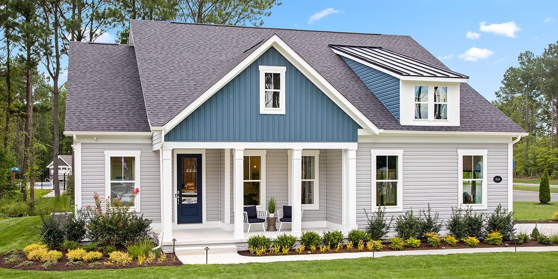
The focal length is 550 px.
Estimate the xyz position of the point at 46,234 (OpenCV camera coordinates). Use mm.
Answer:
(-6005, 2447, 14219)

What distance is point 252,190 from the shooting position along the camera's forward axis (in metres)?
17.3

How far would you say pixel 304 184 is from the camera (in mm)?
17750

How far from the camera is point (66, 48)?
29906 millimetres

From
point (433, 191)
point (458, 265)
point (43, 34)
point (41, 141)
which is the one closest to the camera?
point (458, 265)

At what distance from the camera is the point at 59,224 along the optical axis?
47.6 ft

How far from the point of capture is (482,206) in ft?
57.9

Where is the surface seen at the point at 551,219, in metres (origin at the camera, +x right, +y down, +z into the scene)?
(11.73, 3.46, 23.69)

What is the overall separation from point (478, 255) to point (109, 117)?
10910mm

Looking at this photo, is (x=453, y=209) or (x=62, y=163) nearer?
(x=453, y=209)

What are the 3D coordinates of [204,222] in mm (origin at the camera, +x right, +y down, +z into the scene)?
(-2310, 2599, 17125)

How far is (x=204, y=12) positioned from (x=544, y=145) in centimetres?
4829

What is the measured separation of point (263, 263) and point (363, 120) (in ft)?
17.2

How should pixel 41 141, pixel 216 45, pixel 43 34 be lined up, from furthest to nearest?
1. pixel 41 141
2. pixel 43 34
3. pixel 216 45

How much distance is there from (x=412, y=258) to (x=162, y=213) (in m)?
6.56

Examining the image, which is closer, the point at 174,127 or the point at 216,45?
the point at 174,127

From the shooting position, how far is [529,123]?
7069cm

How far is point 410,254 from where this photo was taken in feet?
47.1

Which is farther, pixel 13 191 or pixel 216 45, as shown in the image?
pixel 13 191

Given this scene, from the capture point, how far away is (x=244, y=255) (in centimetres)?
1410

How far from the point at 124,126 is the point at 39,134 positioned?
54.4 m

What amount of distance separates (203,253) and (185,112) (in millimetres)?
3693

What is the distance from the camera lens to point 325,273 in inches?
471
